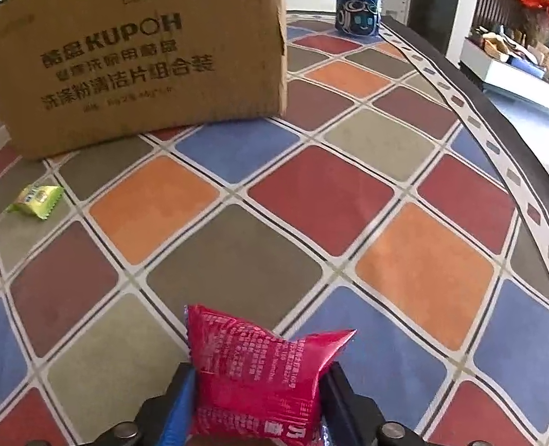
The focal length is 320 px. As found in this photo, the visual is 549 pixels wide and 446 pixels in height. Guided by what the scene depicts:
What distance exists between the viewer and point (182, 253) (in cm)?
16.0

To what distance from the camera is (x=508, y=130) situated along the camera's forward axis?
0.825 ft

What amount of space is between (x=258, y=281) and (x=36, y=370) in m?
0.129

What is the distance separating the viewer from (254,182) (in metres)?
0.191

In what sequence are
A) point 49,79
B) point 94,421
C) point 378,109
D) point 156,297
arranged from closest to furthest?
1. point 94,421
2. point 156,297
3. point 49,79
4. point 378,109

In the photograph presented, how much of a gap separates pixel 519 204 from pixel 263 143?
195 millimetres

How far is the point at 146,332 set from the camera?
0.133 m

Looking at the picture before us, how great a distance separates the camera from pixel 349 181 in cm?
19.2

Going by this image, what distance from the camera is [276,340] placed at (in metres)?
0.105

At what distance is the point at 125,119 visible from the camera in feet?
0.702

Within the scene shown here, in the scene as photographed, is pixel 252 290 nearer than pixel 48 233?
Yes

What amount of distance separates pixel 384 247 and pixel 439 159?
102 millimetres

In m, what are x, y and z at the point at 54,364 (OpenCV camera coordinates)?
(-0.112, 0.066, 0.120)

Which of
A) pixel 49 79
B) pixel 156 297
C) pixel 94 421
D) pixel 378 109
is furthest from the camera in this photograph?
pixel 378 109

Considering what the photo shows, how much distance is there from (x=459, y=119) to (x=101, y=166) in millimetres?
308

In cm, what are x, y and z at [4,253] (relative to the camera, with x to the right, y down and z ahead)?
(-19.3, 1.1, 16.7)

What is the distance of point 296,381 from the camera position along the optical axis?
9.5cm

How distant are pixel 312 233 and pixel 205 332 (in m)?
0.079

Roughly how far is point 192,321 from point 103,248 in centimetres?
8.4

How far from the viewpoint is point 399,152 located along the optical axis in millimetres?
212

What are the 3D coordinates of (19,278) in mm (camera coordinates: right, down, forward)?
(-162, 27, 153)

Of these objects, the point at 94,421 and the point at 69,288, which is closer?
the point at 94,421
